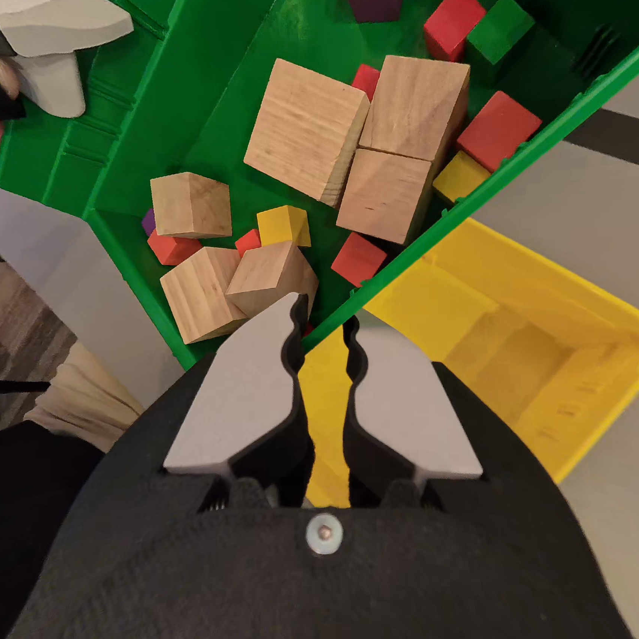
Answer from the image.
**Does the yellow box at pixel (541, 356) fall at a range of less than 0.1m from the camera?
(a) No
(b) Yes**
(a) No

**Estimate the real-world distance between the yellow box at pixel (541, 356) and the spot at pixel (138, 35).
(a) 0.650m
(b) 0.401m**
(b) 0.401m

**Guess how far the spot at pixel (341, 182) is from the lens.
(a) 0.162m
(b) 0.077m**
(a) 0.162m

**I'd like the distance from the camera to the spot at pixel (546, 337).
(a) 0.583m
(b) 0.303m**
(b) 0.303m

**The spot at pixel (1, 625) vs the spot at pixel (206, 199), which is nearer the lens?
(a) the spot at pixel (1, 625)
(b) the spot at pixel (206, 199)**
(b) the spot at pixel (206, 199)

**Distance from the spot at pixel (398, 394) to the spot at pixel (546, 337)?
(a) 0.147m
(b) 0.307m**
(b) 0.307m

